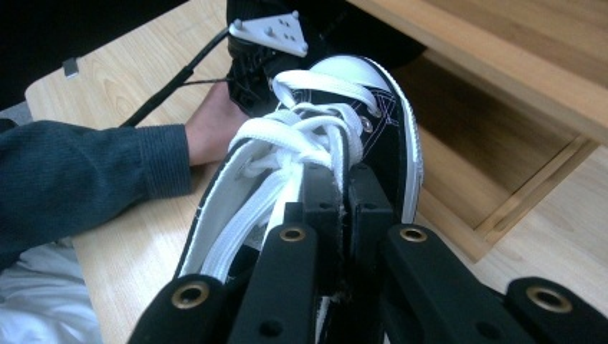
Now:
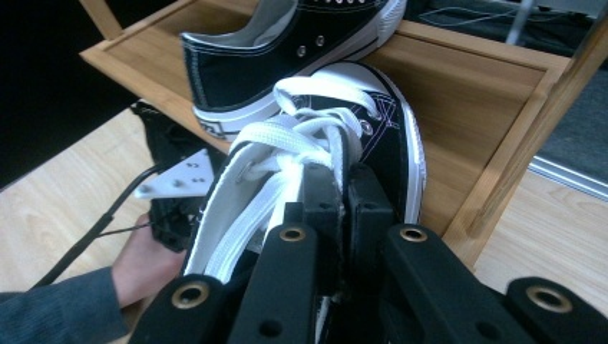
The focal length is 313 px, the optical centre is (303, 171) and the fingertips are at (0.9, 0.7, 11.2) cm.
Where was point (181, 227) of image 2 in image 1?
[261, 91]
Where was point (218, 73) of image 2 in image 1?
out of view
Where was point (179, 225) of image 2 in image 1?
[260, 88]
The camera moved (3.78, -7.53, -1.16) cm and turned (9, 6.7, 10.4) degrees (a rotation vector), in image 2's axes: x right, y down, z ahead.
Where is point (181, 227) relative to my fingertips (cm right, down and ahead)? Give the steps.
In image 1: (261, 91)
Lens distortion: small
With the camera's turn undone = (261, 91) rotated by (-9, -6.7, -10.4) degrees = (215, 152)
Parallax in y = 152 − 227 = -75 px
Pixels from centre = 152 − 171 = -19 px
Depth = (focal length × move down − pixels from centre × move ahead) ÷ parallax = (313 × (-7.53) − (-19) × (-1.16)) ÷ (-75) = (-2356.89 − 22.04) ÷ (-75) = -2378.93 ÷ (-75) = 31.7 cm
Right of the camera = (x − centre x) × depth ÷ focal length = (181 − 303) × 31.7 ÷ 313 = -12.4 cm
Down from the camera = (y − centre y) × depth ÷ focal length = (227 − 171) × 31.7 ÷ 313 = 5.7 cm
Offset = (right, down, depth) − fingertips = (-12.4, 5.7, 31.7) − (0.9, 0.7, 11.2) = (-13.3, 5.0, 20.5) cm
If I closed now, would that point be between the fingertips? no
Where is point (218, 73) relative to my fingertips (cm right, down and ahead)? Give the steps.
In image 1: out of view, so can't triangulate
Depth ≈ 20.4 cm
Right of the camera = (x − centre x) × depth ÷ focal length = (218 − 303) × 20.4 ÷ 313 = -5.5 cm
Down from the camera = (y − centre y) × depth ÷ focal length = (73 − 171) × 20.4 ÷ 313 = -6.4 cm
Offset = (right, down, depth) − fingertips = (-5.5, -6.4, 20.4) − (0.9, 0.7, 11.2) = (-6.4, -7.1, 9.2) cm
If I closed now, would that point be between the fingertips? no
